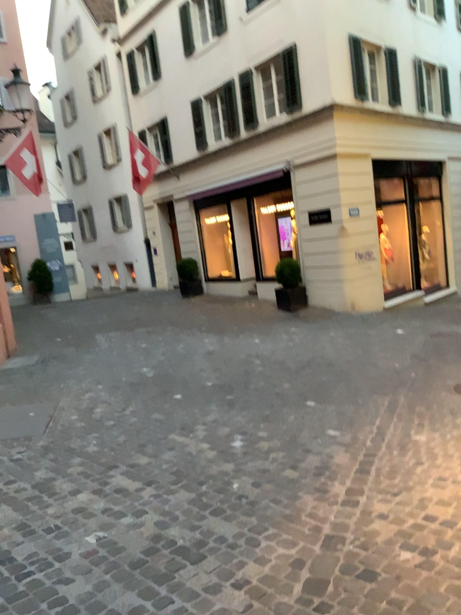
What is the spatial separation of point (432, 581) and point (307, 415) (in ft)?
7.43

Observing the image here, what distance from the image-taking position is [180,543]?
2.67 meters

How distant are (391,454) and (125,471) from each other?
6.21 ft

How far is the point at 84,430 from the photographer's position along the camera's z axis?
4.59 meters

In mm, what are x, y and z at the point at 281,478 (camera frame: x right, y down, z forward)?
(341, 1174, 3396)

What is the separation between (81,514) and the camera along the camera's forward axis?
3.07 m

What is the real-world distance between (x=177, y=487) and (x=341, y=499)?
1.04 m

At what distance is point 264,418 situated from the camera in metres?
4.50

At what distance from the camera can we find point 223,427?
438cm

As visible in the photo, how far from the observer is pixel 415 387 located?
4.73 m

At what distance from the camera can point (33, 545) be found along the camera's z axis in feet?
8.96

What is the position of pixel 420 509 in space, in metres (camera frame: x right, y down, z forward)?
(1.06, 1.16, 2.85)

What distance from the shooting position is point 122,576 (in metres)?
2.37

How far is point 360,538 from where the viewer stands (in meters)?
2.61

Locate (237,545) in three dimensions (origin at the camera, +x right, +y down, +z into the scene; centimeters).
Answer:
(4, 125, 262)
